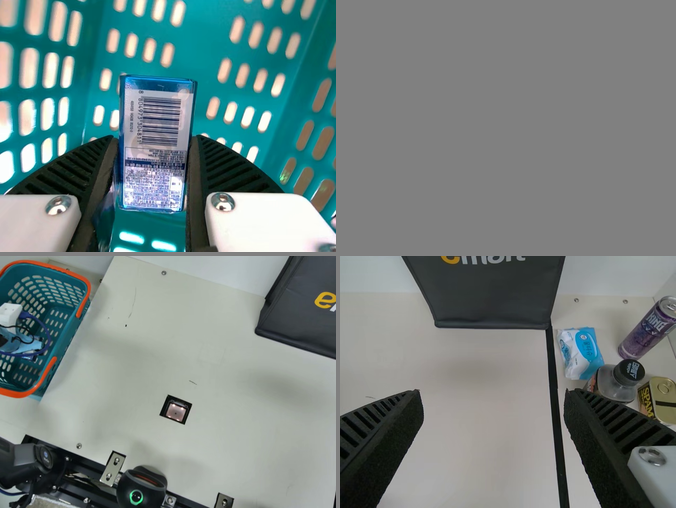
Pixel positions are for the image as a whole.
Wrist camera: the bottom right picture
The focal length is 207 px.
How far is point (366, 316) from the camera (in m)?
0.547
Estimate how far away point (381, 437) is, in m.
0.074
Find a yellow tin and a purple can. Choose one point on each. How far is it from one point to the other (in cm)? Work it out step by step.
Yellow tin: pixel (657, 400), depth ≈ 41.5 cm
Purple can: pixel (649, 329), depth ≈ 40.8 cm
Difference in the image plane ≈ 14.4 cm
Depth difference = 41.5 - 40.8 = 0.7 cm
Distance = √(difference in the image plane² + depth difference²) = √(14.4² + 0.7²) = 14.4 cm
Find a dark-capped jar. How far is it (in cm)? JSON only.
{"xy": [615, 382], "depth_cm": 33.5}
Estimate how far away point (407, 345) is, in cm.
51.0
